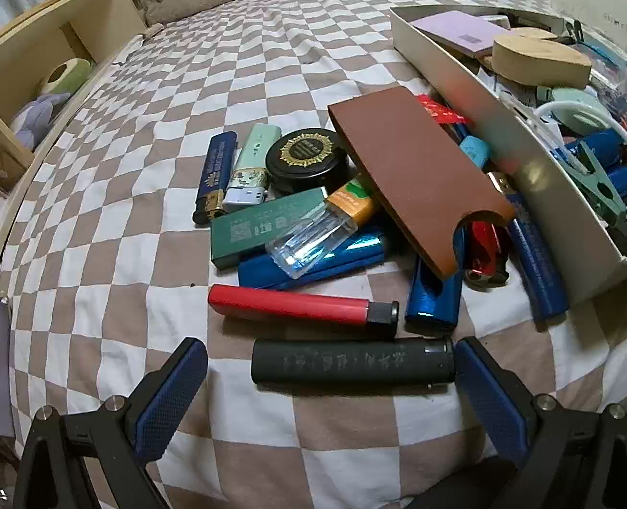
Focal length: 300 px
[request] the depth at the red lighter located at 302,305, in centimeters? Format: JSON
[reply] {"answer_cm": 11}
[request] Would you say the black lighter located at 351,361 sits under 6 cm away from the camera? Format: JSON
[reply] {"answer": false}
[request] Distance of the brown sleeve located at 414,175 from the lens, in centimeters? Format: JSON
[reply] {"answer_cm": 12}
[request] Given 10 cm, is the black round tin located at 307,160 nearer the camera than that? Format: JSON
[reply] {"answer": false}
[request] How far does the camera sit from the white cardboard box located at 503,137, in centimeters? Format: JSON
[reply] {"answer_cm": 13}
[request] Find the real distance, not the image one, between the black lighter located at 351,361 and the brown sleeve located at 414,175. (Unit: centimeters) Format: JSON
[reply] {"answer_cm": 8}
